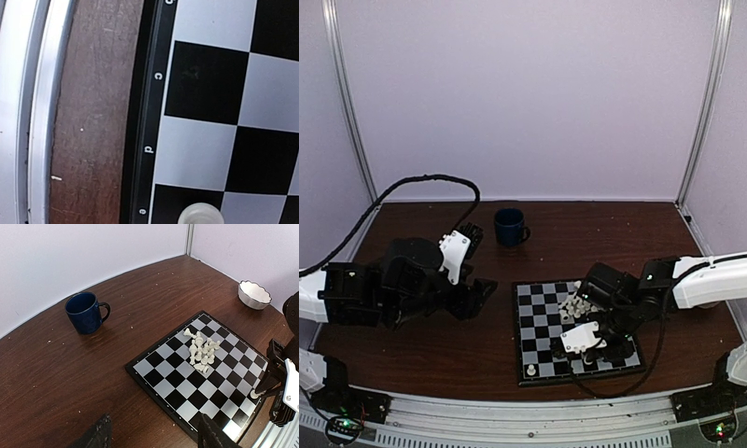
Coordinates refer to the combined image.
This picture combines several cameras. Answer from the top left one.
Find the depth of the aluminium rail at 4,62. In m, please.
0.137

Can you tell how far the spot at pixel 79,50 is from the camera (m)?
0.133

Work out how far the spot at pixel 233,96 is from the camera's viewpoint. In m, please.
0.113

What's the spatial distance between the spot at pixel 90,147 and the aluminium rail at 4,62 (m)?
0.065

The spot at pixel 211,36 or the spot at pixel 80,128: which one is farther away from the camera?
spot at pixel 80,128

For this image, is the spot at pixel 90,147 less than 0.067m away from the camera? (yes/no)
no

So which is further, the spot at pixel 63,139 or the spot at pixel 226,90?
spot at pixel 63,139

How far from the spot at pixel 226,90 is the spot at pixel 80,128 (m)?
0.075

